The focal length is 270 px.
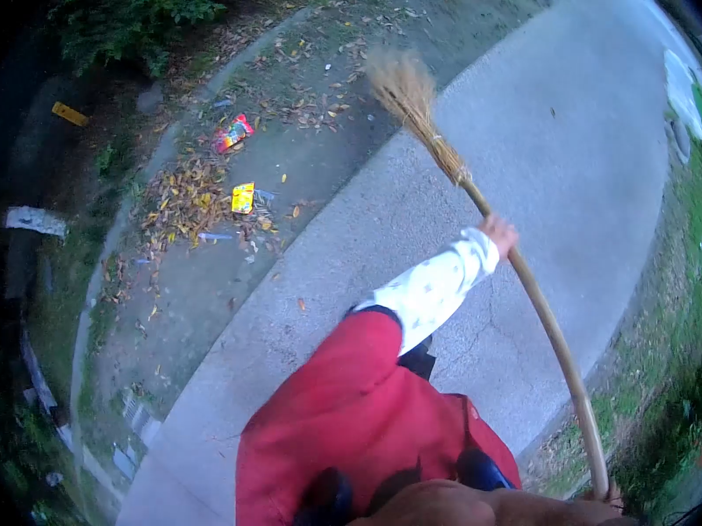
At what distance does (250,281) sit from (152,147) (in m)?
1.19

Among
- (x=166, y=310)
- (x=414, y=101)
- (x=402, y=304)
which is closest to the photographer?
(x=402, y=304)

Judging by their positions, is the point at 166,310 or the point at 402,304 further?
the point at 166,310

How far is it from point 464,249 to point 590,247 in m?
1.59

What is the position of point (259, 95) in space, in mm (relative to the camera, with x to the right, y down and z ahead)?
(-563, -1018, 1341)

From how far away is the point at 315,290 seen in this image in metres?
1.30

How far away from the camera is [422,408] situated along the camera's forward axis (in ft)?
0.81

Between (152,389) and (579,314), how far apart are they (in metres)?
3.08

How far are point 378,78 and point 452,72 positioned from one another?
714mm

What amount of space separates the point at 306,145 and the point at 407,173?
556mm

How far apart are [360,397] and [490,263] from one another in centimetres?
32.1

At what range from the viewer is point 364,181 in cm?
133.8

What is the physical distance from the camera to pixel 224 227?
4.488 ft

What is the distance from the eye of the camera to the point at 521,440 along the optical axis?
1.21 m

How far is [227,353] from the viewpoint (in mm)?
1349

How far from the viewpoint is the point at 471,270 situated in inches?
16.37

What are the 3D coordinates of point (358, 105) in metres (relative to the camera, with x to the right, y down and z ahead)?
(0.038, -0.881, 1.324)

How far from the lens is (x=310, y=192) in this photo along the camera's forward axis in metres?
1.37

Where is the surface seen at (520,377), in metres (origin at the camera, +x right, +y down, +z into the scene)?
(0.980, 0.663, 1.238)

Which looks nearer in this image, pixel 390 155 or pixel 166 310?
pixel 390 155

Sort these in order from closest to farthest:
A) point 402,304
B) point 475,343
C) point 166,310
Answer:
point 402,304 < point 475,343 < point 166,310

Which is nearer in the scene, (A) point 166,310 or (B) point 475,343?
(B) point 475,343

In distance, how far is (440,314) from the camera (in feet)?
1.27
